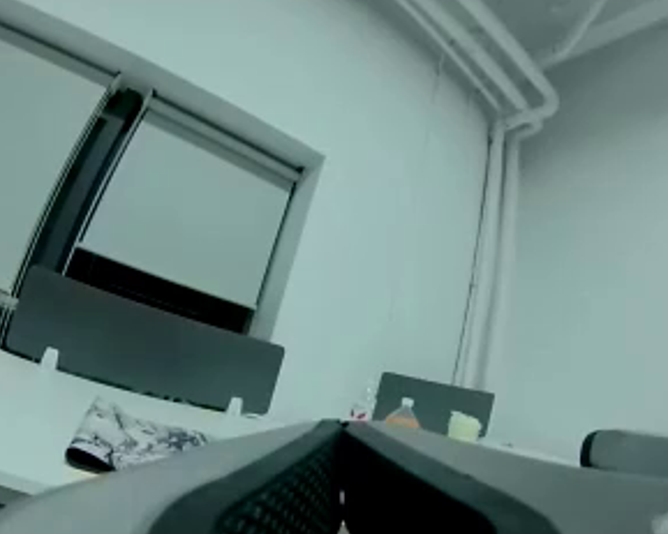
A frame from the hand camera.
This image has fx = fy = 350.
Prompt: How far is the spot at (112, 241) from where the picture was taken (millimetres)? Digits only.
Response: 1084

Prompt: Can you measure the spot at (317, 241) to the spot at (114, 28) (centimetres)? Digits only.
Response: 106.3

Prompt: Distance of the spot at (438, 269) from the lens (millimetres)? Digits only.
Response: 1712

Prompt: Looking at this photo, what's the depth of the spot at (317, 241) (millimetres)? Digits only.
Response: 1322

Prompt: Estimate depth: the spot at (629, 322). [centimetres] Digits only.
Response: 139.8

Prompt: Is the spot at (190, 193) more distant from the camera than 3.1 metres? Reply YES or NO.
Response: NO

